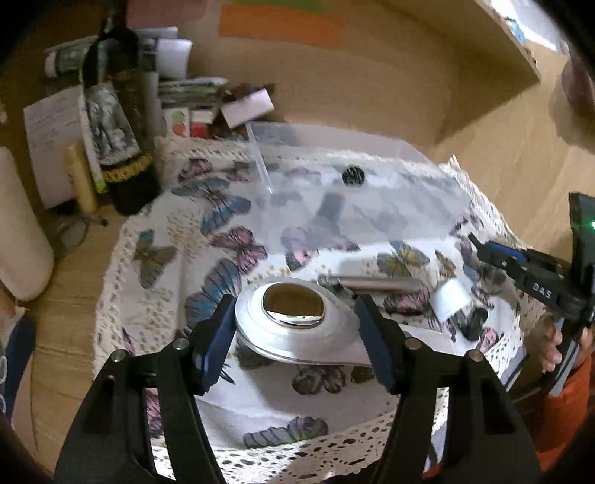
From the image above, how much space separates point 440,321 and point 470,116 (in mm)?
466

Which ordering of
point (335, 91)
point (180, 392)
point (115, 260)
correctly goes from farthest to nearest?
point (335, 91) → point (115, 260) → point (180, 392)

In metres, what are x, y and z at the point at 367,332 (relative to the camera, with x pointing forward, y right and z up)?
(0.093, 0.031, -0.041)

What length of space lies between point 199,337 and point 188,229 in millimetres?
156

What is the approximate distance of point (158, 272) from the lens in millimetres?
166

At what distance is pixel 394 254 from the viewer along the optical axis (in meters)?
0.233

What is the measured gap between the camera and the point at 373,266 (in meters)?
0.216

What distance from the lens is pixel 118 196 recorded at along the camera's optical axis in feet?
0.644

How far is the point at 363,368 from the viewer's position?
0.142 meters

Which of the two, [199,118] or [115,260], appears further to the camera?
[199,118]

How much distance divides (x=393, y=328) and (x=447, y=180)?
26.8 centimetres

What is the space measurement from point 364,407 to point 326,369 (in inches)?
1.58

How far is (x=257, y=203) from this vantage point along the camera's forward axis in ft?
0.837

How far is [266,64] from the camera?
11.49 inches

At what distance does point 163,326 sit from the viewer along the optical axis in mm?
133

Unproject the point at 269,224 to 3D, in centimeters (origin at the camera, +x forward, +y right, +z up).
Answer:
(17.7, -2.2, 1.2)

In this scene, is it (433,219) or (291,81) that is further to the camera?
(291,81)

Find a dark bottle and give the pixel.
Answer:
(119, 112)
